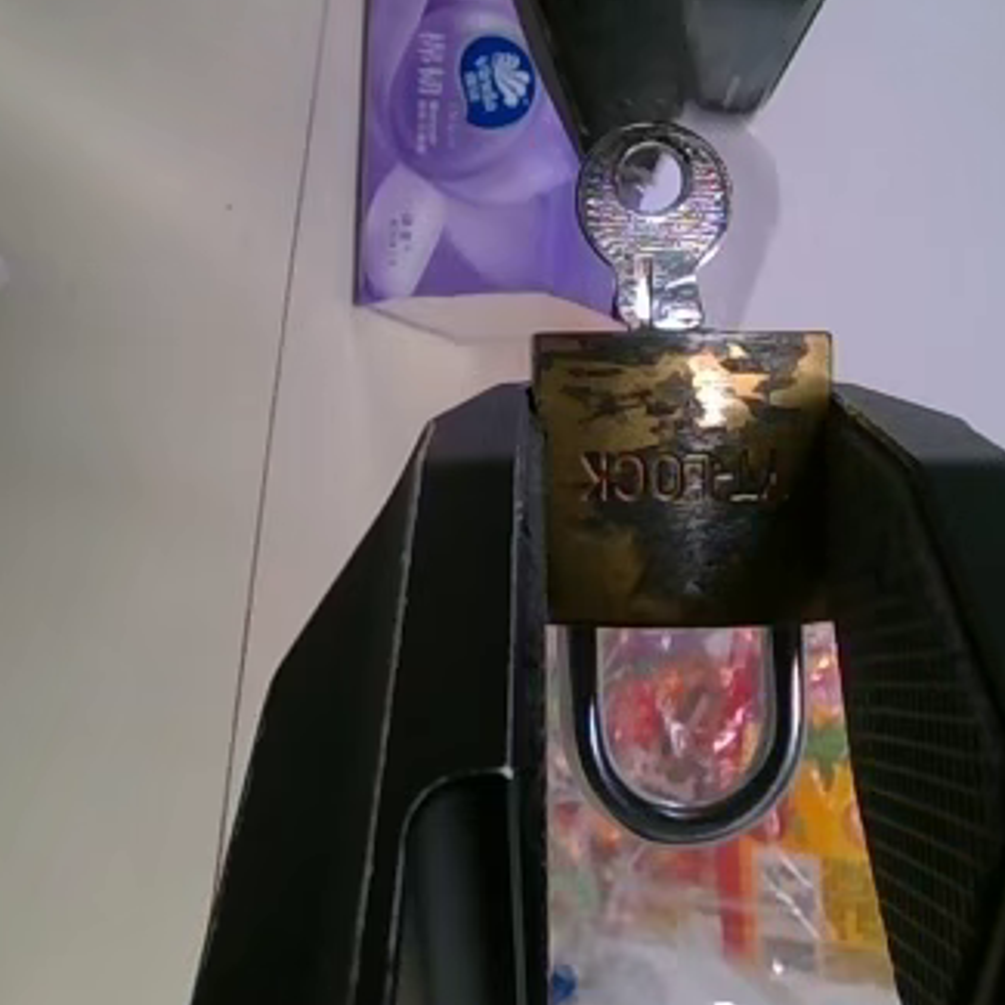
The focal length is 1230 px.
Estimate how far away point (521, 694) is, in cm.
6.5
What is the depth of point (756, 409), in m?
0.095
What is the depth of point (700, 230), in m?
0.101
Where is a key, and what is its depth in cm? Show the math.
Position in the image: (681, 425)
Endpoints: (681, 131), (681, 842)
Size in pixels = 842 - 131 = 711 px
Actual size ~ 5.8 cm
Distance = focal length * actual size / size in pixels = 1230 * 5.8 / 711 = 10.0 cm
